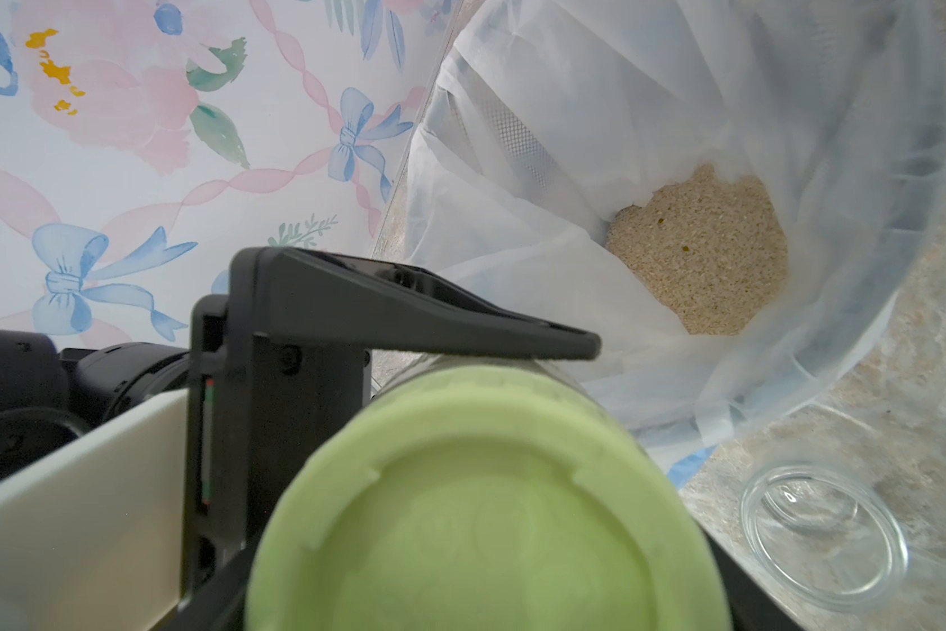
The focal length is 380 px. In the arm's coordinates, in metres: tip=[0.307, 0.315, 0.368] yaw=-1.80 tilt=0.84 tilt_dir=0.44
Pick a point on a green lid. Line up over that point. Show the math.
Green lid: at (481, 517)
Going straight down, the gripper lands at: (689, 398)
Gap right in the picture ≈ 0.020 m (measured parallel to the ground, though from here the point appears left of the landing spot)
Gap up in the picture ≈ 0.012 m (measured parallel to the ground, though from here the point appears below the landing spot)
Picture right, in the arm's axes = (cos(yaw), sin(yaw)) = (cos(-1.80), sin(-1.80)) = (-0.227, -0.974)
Picture up, in the arm's axes = (-sin(yaw), cos(yaw)) = (0.974, -0.227)
Move = gap right × picture right + gap up × picture up = 0.020 × (-0.227, -0.974) + 0.012 × (0.974, -0.227) = (0.007, -0.022) m
New position = tip + move = (0.307, 0.315) + (0.007, -0.022) = (0.314, 0.293) m
Length of the move = √(0.007² + (-0.022)²) = 0.023 m
Lined up already (within 0.02 m)? 0.023 ≥ 0.02, so no
